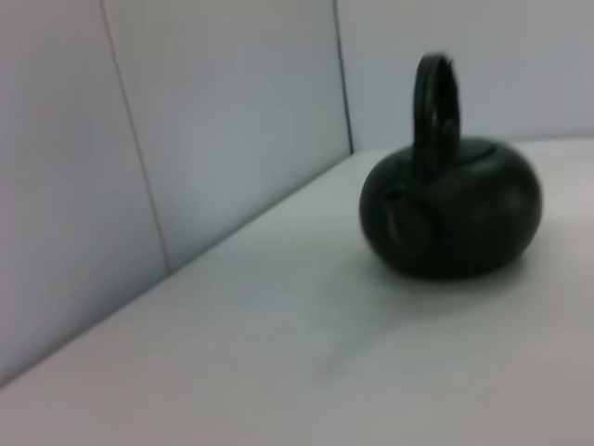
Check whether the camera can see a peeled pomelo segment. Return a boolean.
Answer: false
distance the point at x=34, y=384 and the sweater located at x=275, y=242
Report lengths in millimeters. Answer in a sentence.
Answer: I can't spot any sweater.
